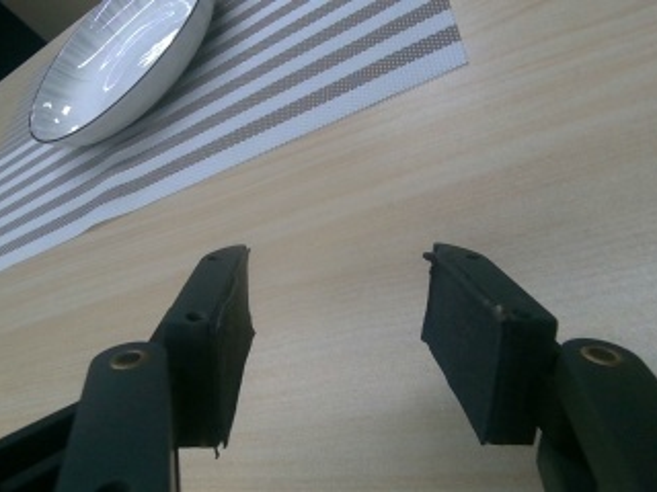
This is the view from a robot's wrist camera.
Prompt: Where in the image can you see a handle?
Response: I can't answer that: there isn't a handle in the photo.

Prompt: Give the pixel coordinates of a grey striped placemat.
Response: <204, 113>

Prompt: Can you see a white bowl? Write 1 for yes and 0 for no.
Response: 1

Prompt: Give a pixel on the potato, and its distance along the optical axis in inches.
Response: I can't see the potato here.

